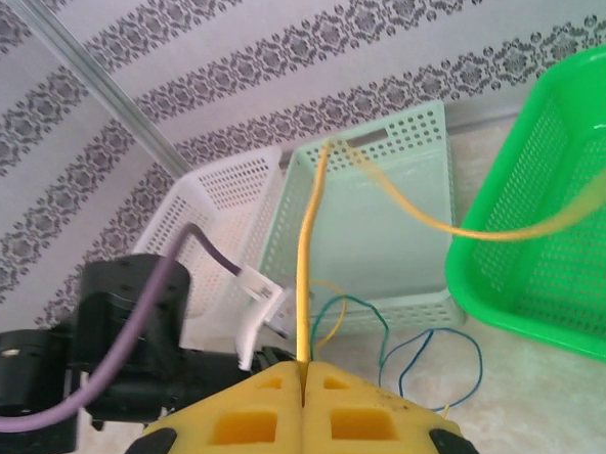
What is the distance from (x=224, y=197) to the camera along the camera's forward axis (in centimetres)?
80.1

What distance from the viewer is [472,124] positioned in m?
0.655

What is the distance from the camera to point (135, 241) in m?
0.908

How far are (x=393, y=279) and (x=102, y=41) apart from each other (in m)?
0.717

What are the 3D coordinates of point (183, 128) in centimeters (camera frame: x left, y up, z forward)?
(26.9, 22.2, 90.8)

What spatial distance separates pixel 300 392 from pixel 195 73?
31.42 inches

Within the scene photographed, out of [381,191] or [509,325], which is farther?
[381,191]

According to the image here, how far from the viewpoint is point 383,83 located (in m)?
0.663

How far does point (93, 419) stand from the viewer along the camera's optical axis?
27.6 cm

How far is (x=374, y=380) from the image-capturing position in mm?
443

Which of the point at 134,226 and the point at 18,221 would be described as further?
the point at 134,226

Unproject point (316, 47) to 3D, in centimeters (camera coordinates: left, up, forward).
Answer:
(-2.2, 29.0, 65.1)

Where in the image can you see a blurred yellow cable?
[303,264]

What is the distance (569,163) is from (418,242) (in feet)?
0.671

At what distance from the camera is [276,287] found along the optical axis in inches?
12.17

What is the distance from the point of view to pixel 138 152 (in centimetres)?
93.4

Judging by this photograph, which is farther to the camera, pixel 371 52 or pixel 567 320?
pixel 371 52

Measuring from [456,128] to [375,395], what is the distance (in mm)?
675
